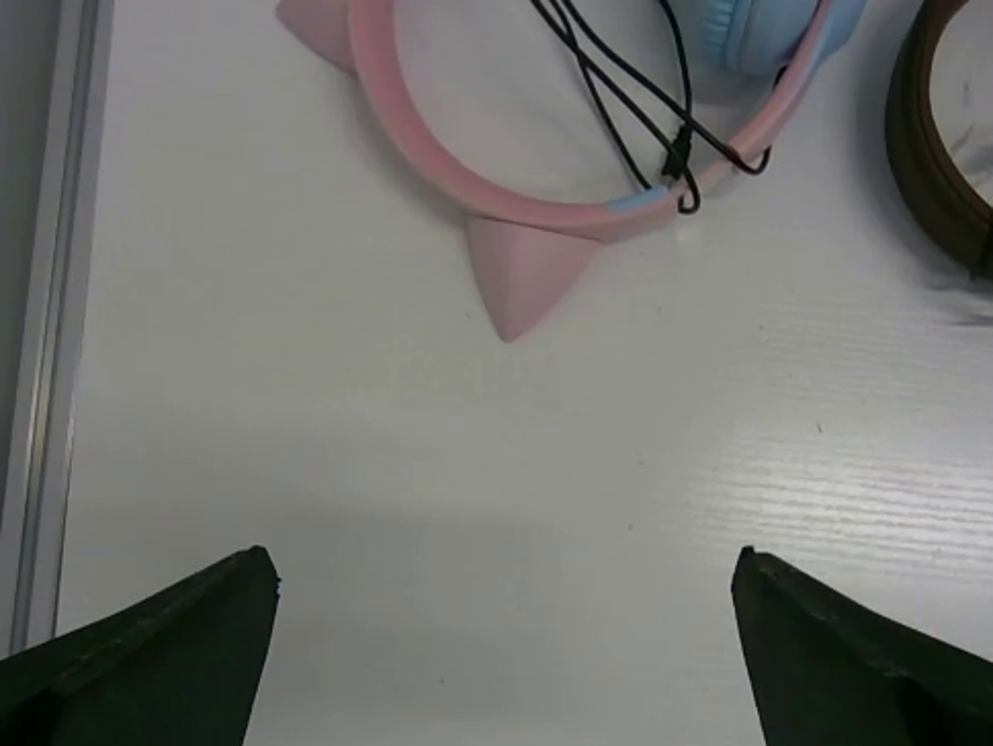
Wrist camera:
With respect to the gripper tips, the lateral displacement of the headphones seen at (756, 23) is 3.2 inches to the right.
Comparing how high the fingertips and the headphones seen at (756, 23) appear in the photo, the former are lower.
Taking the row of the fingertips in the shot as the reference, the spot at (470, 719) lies below it.
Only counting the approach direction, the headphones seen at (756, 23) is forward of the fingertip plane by 8.0 inches.
